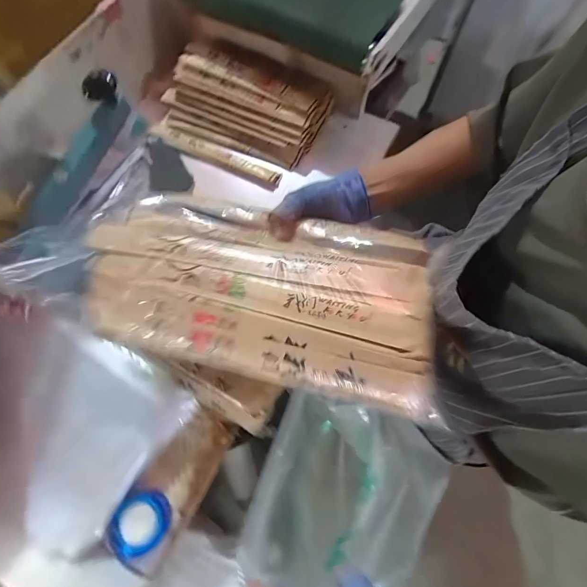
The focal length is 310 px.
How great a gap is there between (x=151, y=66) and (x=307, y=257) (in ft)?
2.46

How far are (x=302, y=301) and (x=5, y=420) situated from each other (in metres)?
0.45

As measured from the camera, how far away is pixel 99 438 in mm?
397

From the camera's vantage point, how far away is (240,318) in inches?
9.23

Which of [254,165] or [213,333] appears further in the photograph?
[254,165]

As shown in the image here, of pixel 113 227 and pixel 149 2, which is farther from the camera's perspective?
pixel 149 2

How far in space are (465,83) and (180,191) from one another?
98.5 centimetres

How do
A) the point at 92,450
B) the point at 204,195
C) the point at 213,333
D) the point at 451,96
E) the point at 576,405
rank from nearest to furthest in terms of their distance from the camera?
the point at 576,405 → the point at 213,333 → the point at 92,450 → the point at 204,195 → the point at 451,96

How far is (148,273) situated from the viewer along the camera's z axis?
0.25 meters

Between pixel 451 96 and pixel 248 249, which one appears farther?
pixel 451 96

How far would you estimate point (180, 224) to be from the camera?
0.899 feet

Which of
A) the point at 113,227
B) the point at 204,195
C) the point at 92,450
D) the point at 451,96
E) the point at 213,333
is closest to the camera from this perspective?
the point at 213,333

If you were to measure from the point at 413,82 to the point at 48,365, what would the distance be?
1.07 m

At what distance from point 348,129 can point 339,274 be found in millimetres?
484

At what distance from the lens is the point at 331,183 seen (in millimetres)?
324

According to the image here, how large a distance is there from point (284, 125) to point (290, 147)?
38 mm

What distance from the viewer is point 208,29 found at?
0.64m

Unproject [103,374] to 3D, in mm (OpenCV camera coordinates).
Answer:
(-255, 109, 414)

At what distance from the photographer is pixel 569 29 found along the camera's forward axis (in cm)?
73.6

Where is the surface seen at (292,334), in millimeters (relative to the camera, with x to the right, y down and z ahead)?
(0, 31, 228)

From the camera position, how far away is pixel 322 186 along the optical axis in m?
0.32

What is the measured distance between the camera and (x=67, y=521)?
1.171 ft

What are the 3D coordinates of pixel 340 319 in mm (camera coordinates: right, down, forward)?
(35, 19, 225)
